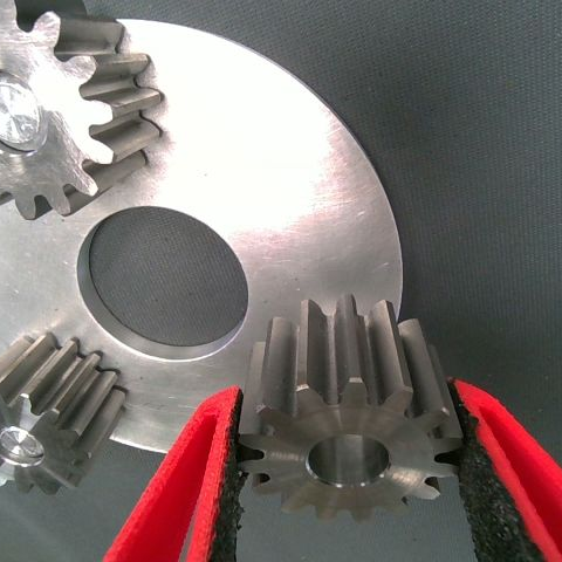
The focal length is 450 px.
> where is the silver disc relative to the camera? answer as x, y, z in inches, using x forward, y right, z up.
(4.3, -0.5, 1.3)
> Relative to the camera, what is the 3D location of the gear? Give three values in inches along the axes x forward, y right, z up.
(3.1, 0.3, -0.9)
